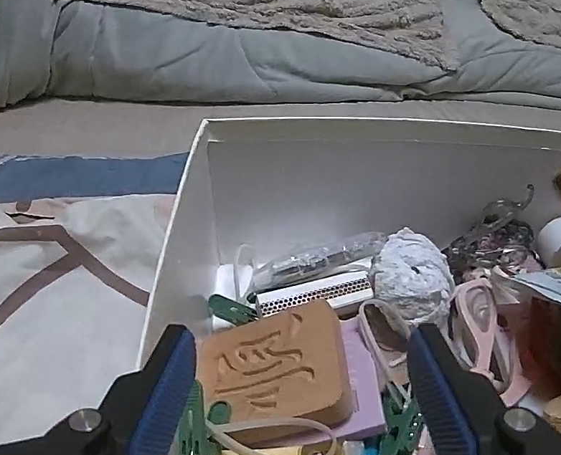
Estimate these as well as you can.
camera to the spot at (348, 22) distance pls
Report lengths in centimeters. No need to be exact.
around 58 cm

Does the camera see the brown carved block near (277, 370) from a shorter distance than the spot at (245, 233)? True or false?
true

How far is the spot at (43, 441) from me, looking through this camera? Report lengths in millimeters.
around 68 mm

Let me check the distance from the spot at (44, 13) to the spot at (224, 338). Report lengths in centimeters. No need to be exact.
around 53 cm

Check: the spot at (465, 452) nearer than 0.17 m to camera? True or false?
true

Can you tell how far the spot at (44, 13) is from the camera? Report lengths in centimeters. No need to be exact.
around 49 cm

